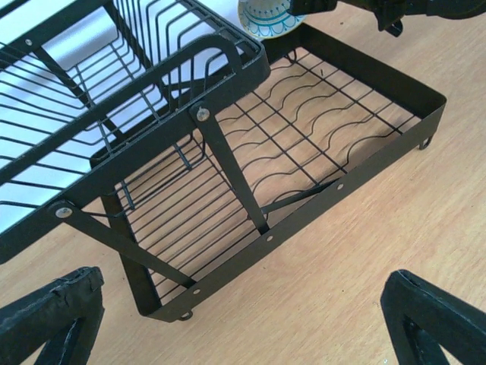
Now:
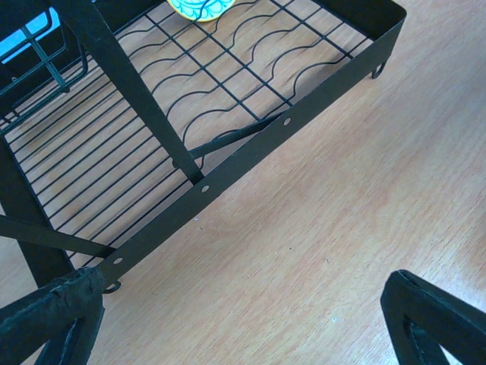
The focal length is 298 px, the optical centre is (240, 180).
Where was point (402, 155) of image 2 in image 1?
[447, 212]
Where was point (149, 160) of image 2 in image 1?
[223, 210]
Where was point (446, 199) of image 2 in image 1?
out of view
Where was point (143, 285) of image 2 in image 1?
[214, 313]
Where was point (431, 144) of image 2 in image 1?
[477, 203]
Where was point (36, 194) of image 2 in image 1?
[134, 232]
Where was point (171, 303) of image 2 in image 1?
[236, 331]
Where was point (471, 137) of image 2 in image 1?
out of view
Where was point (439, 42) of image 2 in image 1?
[480, 114]
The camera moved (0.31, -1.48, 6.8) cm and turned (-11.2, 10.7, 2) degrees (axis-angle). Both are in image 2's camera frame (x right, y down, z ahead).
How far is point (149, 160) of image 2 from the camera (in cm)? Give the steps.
Same point in image 1: (223, 210)
Lens distortion: small
Without the rotation = (223, 210) rotated by (11.2, -10.7, -2) degrees = (166, 153)
Shift in x = 166 - 149 = 17 px
Pixels from centre = 166 - 240 = -74 px
Depth = (focal length * move right - pixels from centre * move ahead) / shift = (298 * 0.31 - (-74) * 6.8) / 17 = (92.38 - (-503.2)) / 17 = 595.58 / 17 = 35.0 cm
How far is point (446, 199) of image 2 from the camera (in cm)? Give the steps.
Same point in image 1: out of view, so can't triangulate
Estimated depth ≈ 28.1 cm
